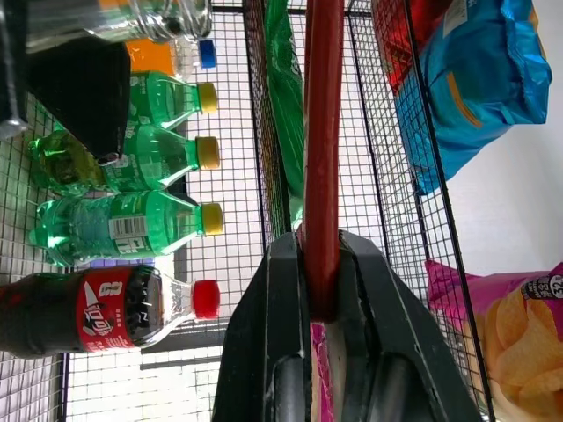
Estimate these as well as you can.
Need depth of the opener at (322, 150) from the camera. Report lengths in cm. That's 7.2 cm.
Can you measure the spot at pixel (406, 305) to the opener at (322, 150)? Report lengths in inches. Best guess: 1.4 in.
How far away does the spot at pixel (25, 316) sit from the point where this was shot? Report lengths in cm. The spot at pixel (25, 316) sits about 23.3 cm away.
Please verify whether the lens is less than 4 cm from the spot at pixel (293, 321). No
